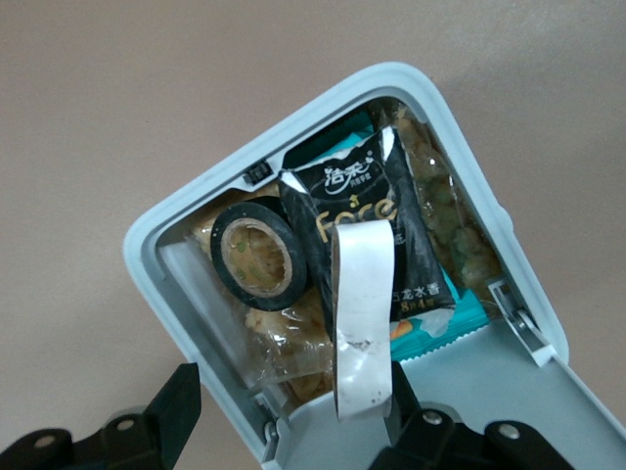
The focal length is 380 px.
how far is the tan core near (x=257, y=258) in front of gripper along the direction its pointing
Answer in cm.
That'd be 2.3 centimeters.
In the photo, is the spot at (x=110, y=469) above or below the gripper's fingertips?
In the photo, the spot at (x=110, y=469) is below the gripper's fingertips.
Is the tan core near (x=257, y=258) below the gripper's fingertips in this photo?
No.
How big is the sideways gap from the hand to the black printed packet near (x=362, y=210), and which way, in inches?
1.1 inches to the right or so.
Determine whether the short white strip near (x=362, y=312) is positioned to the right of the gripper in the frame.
yes
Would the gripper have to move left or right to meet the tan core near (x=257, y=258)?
Pretty sure it's left.
